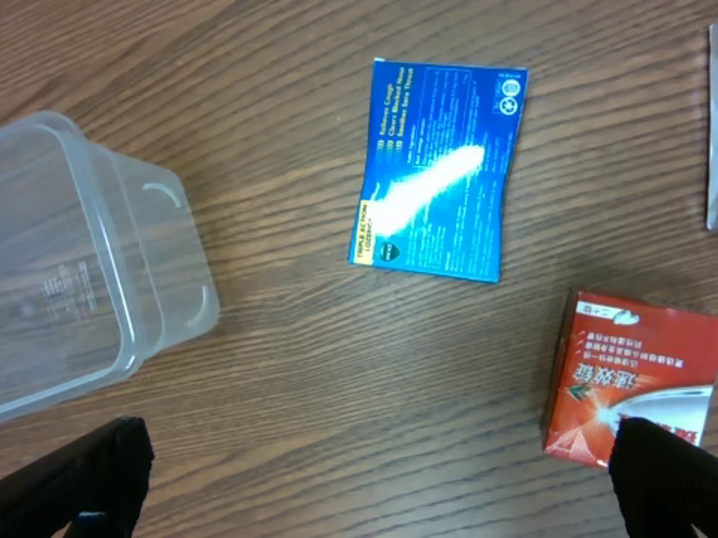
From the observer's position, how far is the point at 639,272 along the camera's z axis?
0.259 metres

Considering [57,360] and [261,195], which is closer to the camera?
[261,195]

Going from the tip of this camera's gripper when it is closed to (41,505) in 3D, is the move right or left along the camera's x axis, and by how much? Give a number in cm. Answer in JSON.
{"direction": "left", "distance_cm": 4.7}

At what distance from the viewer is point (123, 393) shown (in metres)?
0.343

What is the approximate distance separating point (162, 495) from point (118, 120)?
0.853ft

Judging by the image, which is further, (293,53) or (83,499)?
(293,53)

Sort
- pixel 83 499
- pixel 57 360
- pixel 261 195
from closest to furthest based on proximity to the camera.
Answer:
1. pixel 83 499
2. pixel 261 195
3. pixel 57 360

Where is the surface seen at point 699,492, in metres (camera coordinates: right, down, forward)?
(0.049, 0.032, 0.067)

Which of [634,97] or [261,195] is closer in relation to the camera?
[634,97]

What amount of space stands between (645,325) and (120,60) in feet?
1.186

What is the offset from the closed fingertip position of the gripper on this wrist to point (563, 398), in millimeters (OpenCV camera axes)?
(100, 31, 146)

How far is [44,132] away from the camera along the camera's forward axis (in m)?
0.231

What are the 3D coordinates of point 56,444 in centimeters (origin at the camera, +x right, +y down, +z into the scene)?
(-22.1, 12.8, 35.9)

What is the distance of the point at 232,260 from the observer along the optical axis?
318 millimetres

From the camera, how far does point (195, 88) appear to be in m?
0.320

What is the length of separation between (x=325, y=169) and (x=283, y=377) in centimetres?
13.4

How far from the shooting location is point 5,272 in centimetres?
36.3

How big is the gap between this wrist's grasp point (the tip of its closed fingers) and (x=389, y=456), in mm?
218

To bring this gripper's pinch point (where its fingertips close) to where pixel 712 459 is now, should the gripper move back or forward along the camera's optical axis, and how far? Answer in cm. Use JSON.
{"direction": "back", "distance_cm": 2.4}

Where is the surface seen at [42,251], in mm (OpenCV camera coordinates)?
(-228, -12, 354)

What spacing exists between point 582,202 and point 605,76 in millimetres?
69

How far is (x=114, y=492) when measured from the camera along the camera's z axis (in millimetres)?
86

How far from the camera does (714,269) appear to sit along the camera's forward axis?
0.249 metres

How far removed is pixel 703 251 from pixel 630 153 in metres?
0.065

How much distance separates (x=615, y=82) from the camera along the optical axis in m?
0.258

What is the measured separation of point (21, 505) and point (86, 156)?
0.661ft

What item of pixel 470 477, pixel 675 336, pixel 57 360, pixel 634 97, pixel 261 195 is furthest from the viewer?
pixel 57 360
